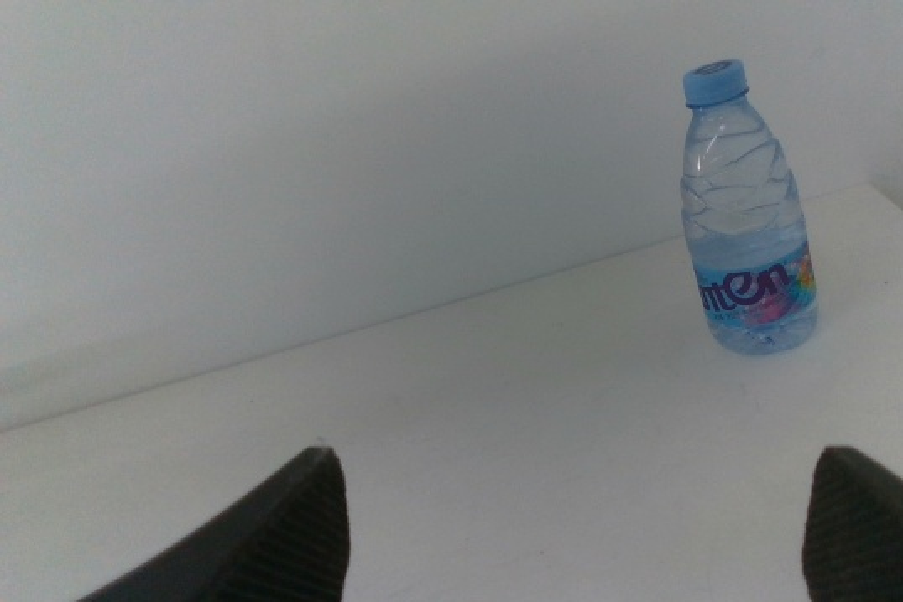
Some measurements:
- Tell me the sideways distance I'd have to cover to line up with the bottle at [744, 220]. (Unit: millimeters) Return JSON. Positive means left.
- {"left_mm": -101}
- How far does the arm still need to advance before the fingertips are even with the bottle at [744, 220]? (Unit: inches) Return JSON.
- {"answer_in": 11.4}
